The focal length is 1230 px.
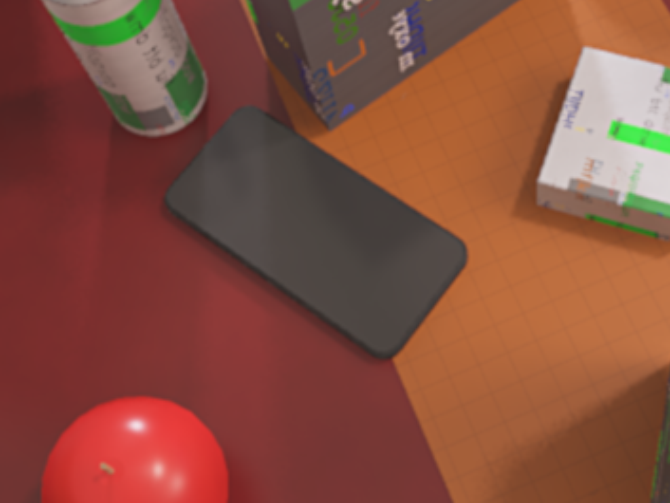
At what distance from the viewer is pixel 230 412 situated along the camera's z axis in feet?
1.957

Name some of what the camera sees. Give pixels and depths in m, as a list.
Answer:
- box [632,145]: 0.588 m
- phone [317,230]: 0.616 m

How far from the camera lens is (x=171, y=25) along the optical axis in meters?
0.594

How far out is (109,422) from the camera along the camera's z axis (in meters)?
0.530

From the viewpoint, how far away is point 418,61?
0.644m

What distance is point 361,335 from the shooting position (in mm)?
592

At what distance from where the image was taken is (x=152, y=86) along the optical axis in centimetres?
61.1
